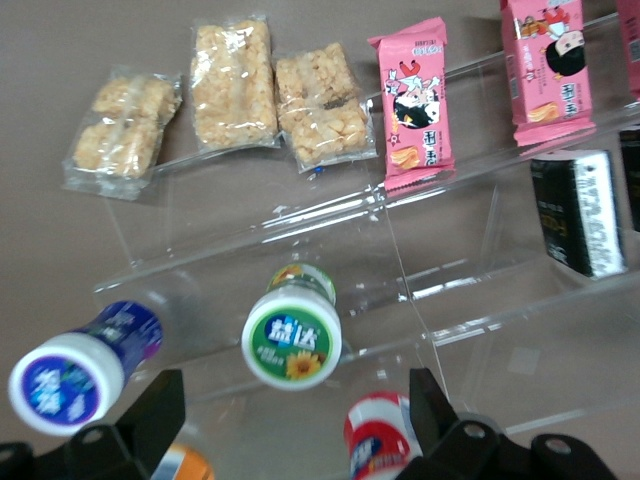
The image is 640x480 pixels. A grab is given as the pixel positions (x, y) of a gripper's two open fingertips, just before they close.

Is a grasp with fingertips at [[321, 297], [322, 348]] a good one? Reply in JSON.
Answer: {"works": false, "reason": "too_narrow"}

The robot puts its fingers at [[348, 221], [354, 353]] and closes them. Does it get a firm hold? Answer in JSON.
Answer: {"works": false, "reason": "slips"}

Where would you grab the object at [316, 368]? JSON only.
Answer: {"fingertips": [[235, 307], [356, 337]]}

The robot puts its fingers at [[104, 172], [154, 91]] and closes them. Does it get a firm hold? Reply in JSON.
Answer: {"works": false, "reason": "too_narrow"}

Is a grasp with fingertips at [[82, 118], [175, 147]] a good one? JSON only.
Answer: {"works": true}

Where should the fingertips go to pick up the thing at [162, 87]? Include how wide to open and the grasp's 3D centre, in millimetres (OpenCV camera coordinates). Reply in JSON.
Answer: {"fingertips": [[78, 124], [175, 148]], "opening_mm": 89, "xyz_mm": [-175, -93, 341]}

